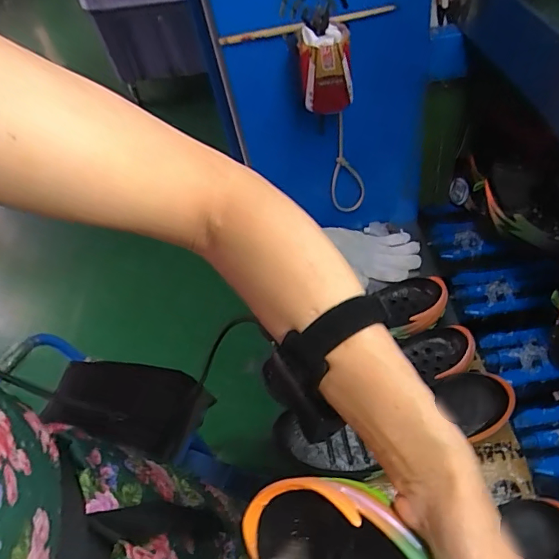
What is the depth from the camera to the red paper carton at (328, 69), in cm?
60.7
